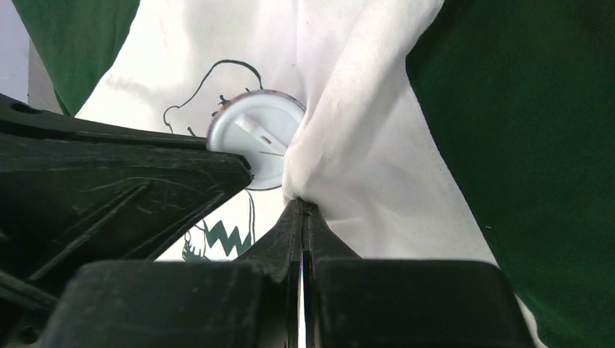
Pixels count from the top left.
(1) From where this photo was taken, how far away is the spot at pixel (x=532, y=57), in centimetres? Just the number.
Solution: 11.5
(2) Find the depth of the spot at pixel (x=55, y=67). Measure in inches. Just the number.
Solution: 12.4
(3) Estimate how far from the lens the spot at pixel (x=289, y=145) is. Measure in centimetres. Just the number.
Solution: 13.6
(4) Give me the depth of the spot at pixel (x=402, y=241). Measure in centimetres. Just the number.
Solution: 14.9
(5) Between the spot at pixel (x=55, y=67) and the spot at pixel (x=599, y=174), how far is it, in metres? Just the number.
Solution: 0.429
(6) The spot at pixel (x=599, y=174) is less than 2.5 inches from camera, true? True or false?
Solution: False.
